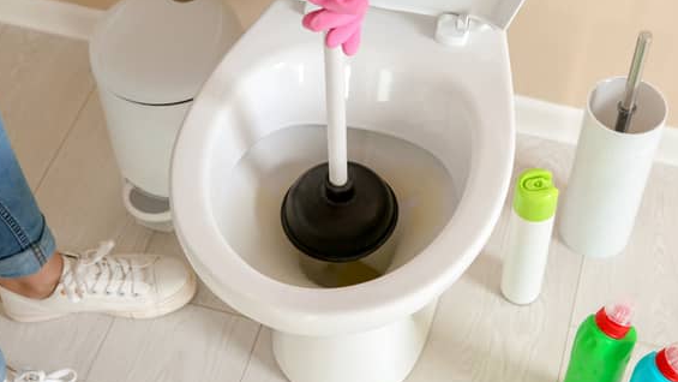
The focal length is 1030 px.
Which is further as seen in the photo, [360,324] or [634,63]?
[634,63]

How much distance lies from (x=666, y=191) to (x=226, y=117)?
2.43 ft

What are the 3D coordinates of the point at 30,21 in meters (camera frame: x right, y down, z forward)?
(-0.54, -0.30, 1.80)

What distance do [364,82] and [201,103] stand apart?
0.20m

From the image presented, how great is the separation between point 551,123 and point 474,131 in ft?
1.62

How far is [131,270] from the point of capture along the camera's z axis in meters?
1.45

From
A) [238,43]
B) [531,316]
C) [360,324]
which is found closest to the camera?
[360,324]

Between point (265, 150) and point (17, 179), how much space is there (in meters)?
0.30

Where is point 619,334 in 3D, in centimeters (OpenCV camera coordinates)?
(32, 16, 117)

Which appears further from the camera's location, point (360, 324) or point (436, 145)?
point (436, 145)

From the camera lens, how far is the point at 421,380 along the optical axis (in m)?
1.39

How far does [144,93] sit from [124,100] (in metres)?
0.04

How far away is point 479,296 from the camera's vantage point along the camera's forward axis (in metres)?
1.47

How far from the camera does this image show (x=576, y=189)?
55.9 inches

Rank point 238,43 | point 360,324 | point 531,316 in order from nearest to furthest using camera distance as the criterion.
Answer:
point 360,324
point 238,43
point 531,316

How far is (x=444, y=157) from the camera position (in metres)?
1.23

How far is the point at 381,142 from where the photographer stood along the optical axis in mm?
1288

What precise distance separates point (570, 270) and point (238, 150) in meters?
0.55

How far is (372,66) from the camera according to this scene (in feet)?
3.96

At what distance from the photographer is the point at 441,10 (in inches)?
47.0

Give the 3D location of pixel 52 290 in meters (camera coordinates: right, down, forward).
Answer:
(-0.40, 0.14, 1.42)

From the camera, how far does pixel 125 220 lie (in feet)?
5.16
